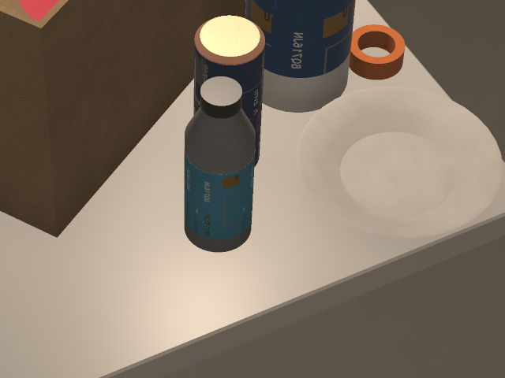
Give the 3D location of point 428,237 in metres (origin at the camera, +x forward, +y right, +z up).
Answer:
(1.400, 0.137, -0.038)

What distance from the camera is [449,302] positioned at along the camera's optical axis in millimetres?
2148

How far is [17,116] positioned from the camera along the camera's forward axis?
1.308 meters

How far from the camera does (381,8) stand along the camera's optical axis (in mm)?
2491

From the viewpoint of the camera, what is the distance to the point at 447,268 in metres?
2.183

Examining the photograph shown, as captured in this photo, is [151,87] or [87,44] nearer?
[87,44]

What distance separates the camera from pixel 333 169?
1.436 metres

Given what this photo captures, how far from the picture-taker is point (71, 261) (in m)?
1.373

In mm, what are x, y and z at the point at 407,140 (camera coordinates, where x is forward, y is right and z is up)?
(1463, 126, 39)

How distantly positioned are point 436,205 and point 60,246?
0.296 meters

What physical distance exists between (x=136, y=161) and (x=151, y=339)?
179mm

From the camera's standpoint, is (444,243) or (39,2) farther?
(39,2)

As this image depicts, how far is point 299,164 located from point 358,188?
0.051 meters

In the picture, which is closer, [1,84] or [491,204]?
[1,84]

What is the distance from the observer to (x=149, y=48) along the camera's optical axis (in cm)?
140.2

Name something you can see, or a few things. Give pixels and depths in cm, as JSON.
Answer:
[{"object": "bottle", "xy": [218, 168], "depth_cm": 131.3}]

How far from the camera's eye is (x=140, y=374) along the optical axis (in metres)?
1.321

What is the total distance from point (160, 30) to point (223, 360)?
29.45 inches
